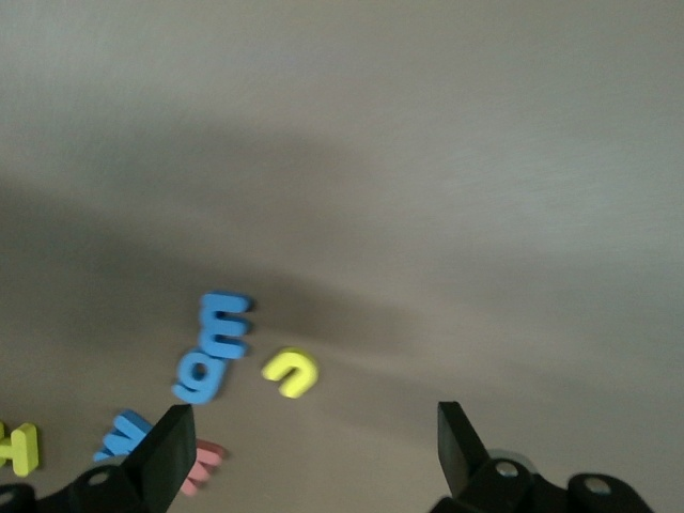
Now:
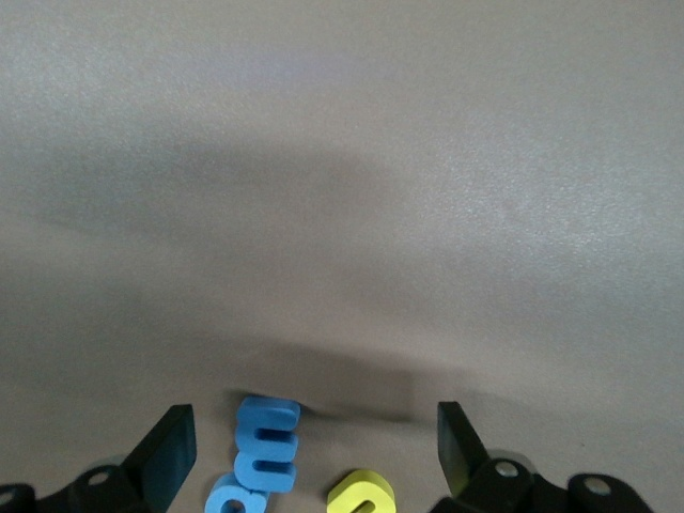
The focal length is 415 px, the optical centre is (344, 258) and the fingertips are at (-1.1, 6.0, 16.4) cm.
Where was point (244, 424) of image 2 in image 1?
[206, 307]
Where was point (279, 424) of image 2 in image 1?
[234, 309]
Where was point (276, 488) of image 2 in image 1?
[230, 356]
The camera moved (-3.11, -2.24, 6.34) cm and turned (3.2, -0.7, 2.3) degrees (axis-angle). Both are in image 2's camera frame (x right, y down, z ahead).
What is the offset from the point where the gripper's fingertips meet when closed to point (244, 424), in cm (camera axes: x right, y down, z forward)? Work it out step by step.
Match in image 1: (206, 307)
Lens distortion: small
Without the rotation = (206, 307) rotated by (-3.2, 0.7, -2.3) degrees = (213, 336)
Disparity in y = 336 − 424 = -88 px
Pixels from centre = 336 − 258 = 78 px
Depth = (focal length × move down − pixels from centre × move ahead) ÷ disparity = (415 × (-2.24) − 78 × 6.34) ÷ (-88) = (-929.6 − 494.52) ÷ (-88) = -1424.12 ÷ (-88) = 16.2 cm
Right of the camera = (x − centre x) × depth ÷ focal length = (244 − 344) × 16.2 ÷ 415 = -3.9 cm
Down from the camera = (y − centre y) × depth ÷ focal length = (424 − 258) × 16.2 ÷ 415 = 6.5 cm
Offset = (right, down, depth) − fingertips = (-3.9, 6.5, 16.2) − (-1.1, 6.0, 16.4) = (-2.8, 0.5, -0.2) cm
Between the fingers? maybe
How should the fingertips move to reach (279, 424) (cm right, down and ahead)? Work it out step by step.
Match in image 1: (234, 309)
Lens distortion: small
Without the rotation = (234, 309) rotated by (-3.2, 0.7, -2.3) degrees = (241, 337)
Disparity in y = 337 − 424 = -87 px
Pixels from centre = 337 − 258 = 79 px
Depth = (focal length × move down − pixels from centre × move ahead) ÷ disparity = (415 × (-2.24) − 79 × 6.34) ÷ (-87) = (-929.6 − 500.86) ÷ (-87) = -1430.46 ÷ (-87) = 16.4 cm
Right of the camera = (x − centre x) × depth ÷ focal length = (279 − 344) × 16.4 ÷ 415 = -2.6 cm
Down from the camera = (y − centre y) × depth ÷ focal length = (424 − 258) × 16.4 ÷ 415 = 6.6 cm
Offset = (right, down, depth) − fingertips = (-2.6, 6.6, 16.4) − (-1.1, 6.0, 16.4) = (-1.5, 0.6, 0.0) cm
Between the fingers? yes
